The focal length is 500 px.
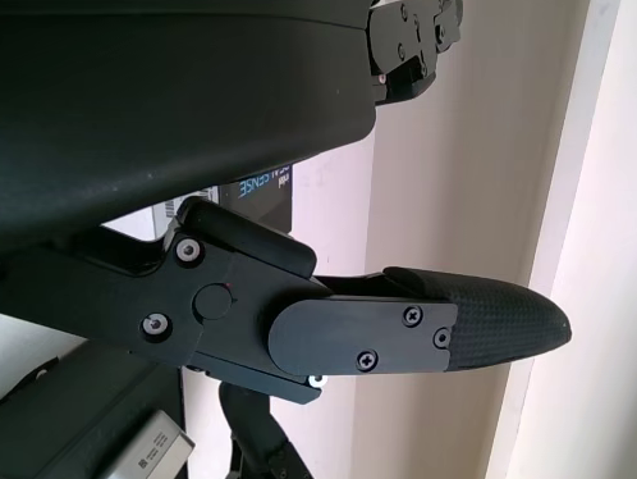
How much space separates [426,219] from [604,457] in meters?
0.304

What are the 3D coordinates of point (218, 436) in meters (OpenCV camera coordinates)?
(-0.057, 0.112, 0.286)

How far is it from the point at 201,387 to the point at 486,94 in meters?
0.309

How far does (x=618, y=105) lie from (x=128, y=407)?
1.271ft

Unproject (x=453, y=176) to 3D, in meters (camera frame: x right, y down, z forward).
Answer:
(0.119, -0.056, 0.437)

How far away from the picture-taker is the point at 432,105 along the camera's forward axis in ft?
1.378

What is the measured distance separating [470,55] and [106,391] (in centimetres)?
35.9

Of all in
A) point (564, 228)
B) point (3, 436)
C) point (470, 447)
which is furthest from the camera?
point (470, 447)

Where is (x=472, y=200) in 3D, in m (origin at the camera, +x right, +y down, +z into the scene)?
(0.136, -0.034, 0.439)

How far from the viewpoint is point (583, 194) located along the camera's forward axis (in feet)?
1.316

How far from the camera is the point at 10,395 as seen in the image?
15.5 centimetres

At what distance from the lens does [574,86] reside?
13.25 inches

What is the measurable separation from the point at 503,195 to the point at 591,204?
69mm

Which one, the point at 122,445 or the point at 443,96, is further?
the point at 443,96

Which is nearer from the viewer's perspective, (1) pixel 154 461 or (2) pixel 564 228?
(1) pixel 154 461

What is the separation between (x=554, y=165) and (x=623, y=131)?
0.069 meters

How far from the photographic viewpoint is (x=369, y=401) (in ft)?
1.845

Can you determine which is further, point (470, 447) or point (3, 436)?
point (470, 447)

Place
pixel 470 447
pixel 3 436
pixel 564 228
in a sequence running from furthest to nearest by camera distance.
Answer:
pixel 470 447 > pixel 564 228 > pixel 3 436

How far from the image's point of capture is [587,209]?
0.405 m

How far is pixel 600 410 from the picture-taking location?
47.4 centimetres

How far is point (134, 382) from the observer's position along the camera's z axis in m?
0.164

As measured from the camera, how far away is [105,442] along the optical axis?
0.152 m
